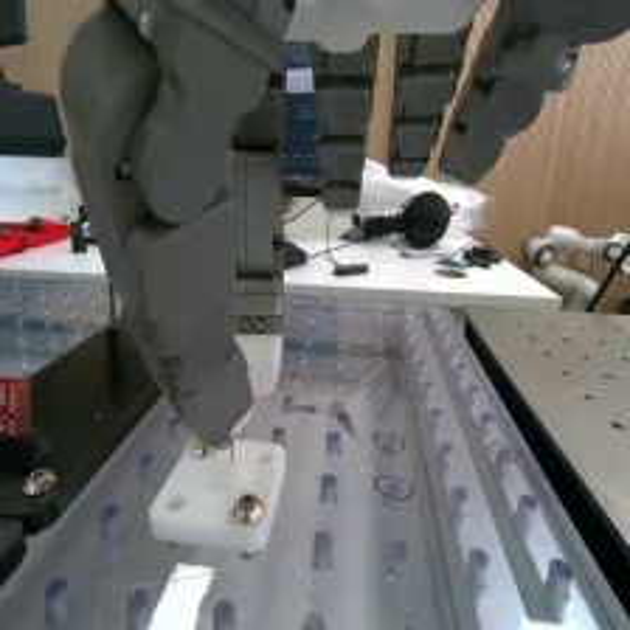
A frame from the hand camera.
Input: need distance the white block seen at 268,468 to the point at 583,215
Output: 2.902m
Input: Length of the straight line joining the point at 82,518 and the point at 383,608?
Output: 0.102m
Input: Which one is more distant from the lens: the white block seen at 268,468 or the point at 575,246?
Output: The point at 575,246
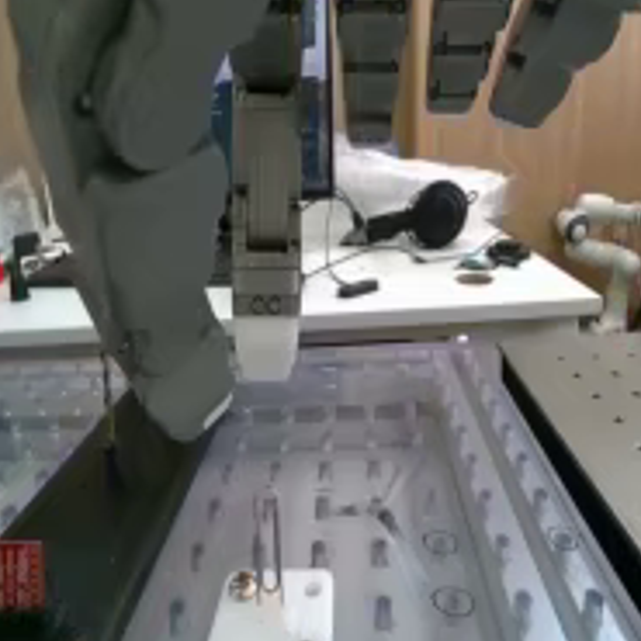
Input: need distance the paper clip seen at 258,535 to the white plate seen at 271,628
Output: 0.047m
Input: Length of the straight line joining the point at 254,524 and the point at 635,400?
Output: 0.231m
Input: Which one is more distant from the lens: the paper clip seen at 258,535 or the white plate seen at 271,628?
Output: The paper clip
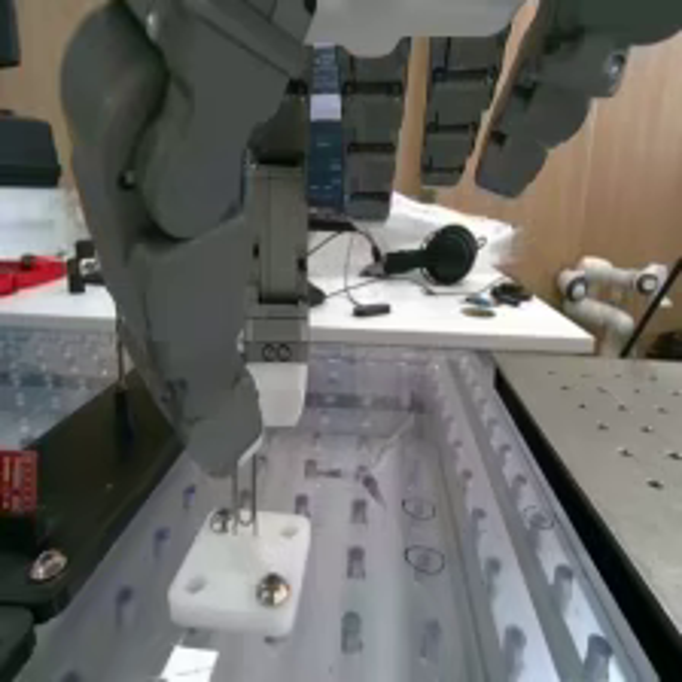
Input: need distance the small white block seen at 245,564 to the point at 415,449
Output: 0.109m
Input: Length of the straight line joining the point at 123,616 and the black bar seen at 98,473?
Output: 0.067m
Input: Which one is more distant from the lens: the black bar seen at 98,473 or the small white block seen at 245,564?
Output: The black bar
